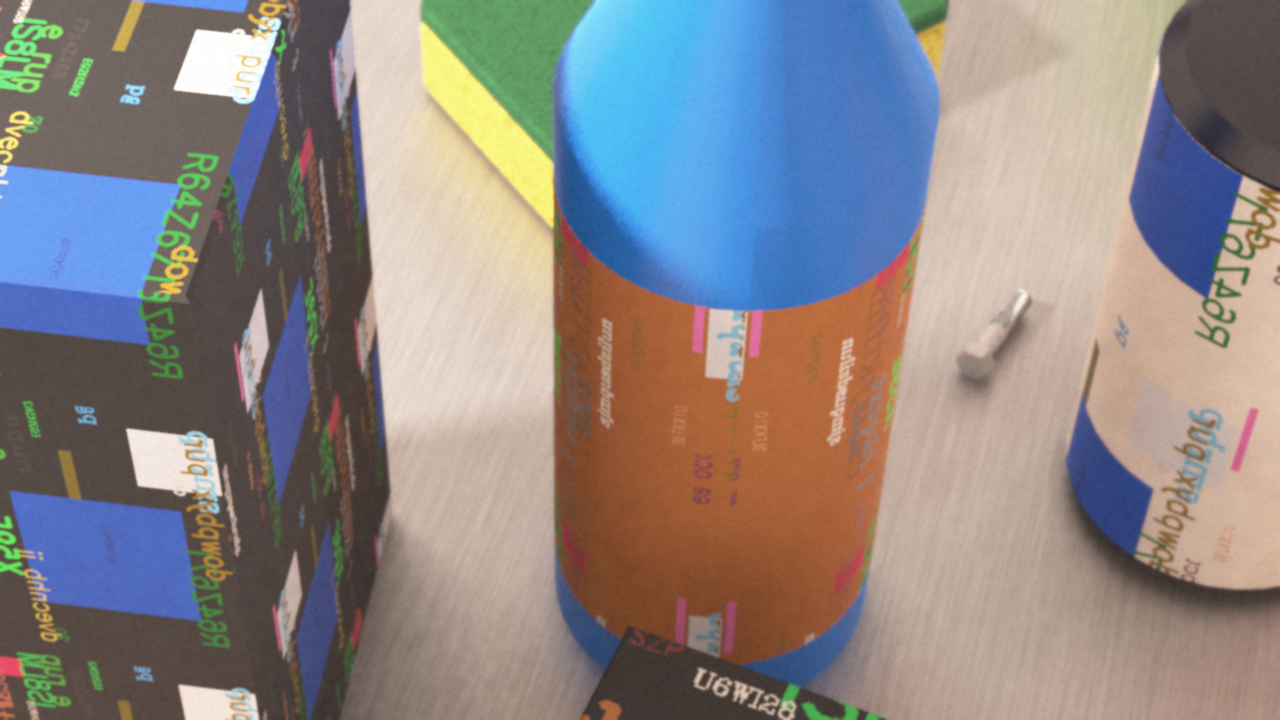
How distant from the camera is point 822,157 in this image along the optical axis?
39.9cm

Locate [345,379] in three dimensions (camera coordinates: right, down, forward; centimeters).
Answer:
(-5.5, 0.4, 46.4)

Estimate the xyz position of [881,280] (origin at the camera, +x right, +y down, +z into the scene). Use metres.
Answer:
(0.041, -0.014, 0.425)

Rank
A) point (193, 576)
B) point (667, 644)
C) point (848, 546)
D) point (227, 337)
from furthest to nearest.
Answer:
point (848, 546) > point (667, 644) > point (193, 576) > point (227, 337)

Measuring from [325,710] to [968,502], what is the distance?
149 millimetres

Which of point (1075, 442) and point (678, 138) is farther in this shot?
point (1075, 442)

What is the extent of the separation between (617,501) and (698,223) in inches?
3.19

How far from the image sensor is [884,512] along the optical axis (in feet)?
1.769

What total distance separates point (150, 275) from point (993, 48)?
34.1 cm

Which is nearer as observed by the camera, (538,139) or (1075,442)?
(1075,442)

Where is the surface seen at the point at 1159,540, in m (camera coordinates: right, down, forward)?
(0.108, 0.037, 0.518)

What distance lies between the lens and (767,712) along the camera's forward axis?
0.430 m

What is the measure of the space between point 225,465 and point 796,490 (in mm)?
121

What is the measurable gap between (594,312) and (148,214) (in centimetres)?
10.1

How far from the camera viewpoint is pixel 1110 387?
1.664 ft

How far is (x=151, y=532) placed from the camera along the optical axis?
38.6 centimetres

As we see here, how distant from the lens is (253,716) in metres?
0.421

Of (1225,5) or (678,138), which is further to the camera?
(1225,5)

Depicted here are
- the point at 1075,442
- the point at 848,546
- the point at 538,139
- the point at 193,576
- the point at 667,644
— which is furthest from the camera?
the point at 538,139

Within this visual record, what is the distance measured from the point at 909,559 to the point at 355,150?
0.158 m

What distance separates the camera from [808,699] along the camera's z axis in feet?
1.418

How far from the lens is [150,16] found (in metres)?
0.382

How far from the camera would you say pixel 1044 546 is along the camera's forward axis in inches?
21.03
